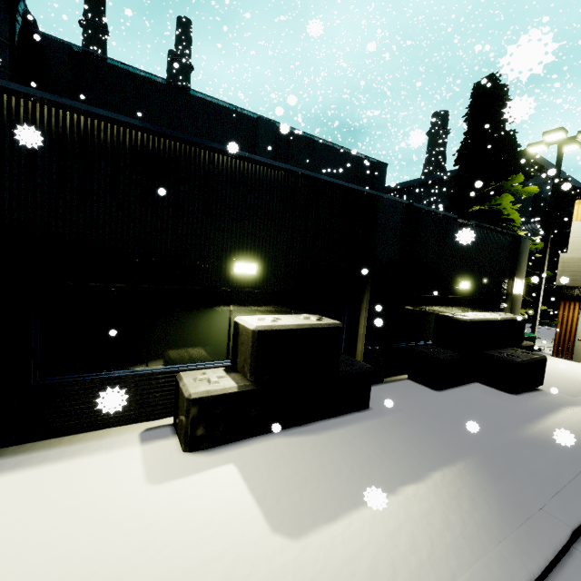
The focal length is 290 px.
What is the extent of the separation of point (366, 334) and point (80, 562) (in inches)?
251

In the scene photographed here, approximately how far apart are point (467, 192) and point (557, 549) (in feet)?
52.2

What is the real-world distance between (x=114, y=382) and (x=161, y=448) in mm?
1364

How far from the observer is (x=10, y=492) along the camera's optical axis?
3.47 m

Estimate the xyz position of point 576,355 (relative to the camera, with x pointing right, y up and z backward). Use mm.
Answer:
(13360, -3037, -13594)

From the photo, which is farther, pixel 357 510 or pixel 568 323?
pixel 568 323

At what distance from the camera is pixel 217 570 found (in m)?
2.79

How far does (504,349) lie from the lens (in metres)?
9.19

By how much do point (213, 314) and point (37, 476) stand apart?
3.28 m

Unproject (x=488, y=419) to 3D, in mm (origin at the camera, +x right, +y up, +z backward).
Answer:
(4369, -2849, -6398)

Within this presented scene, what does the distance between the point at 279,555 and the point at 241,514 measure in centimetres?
65

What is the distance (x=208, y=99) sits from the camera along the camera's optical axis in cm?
1260

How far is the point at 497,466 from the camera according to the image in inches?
188

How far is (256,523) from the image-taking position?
3336 millimetres

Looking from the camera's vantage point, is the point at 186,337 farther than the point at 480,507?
Yes

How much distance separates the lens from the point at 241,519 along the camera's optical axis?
133 inches

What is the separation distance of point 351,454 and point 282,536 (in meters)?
1.89

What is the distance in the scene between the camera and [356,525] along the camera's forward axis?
3.42 meters

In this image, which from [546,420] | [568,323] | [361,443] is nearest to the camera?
[361,443]

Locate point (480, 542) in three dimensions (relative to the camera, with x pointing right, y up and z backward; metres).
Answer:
(2.18, -2.89, -3.33)

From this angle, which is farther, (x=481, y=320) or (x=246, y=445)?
(x=481, y=320)

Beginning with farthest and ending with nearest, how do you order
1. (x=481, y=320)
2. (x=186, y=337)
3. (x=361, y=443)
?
(x=481, y=320)
(x=186, y=337)
(x=361, y=443)

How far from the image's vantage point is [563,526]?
3.62m
